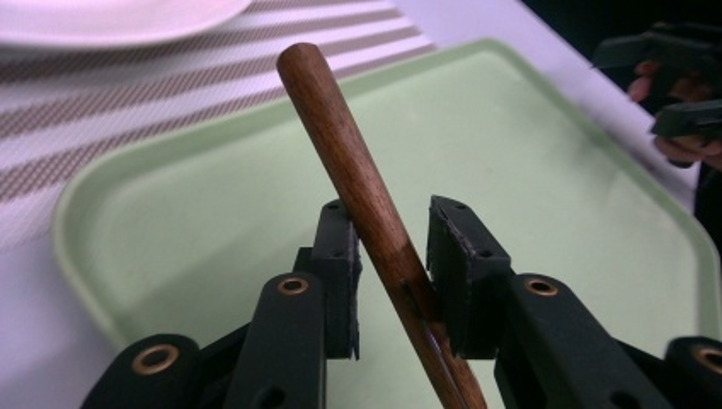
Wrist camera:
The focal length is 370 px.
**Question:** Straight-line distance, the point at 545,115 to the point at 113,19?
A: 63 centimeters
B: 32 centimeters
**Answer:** B

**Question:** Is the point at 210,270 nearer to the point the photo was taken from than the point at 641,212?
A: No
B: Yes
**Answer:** B

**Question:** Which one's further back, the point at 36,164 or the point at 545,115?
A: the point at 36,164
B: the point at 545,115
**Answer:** B

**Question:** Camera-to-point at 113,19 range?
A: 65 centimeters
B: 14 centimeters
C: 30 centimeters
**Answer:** B

